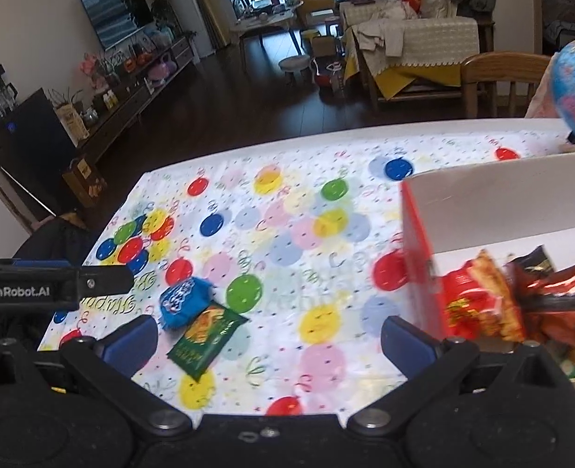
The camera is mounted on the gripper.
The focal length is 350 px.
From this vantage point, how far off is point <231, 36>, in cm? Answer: The camera is 429.3cm from point <231, 36>.
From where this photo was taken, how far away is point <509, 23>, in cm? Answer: Approximately 145.0cm.
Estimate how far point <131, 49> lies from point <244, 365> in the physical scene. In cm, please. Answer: Estimated: 392.5cm.
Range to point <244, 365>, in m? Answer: Close to 0.331m.
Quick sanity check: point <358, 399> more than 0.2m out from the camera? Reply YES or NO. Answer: YES.
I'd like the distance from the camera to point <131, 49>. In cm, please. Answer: That's 315.6cm.
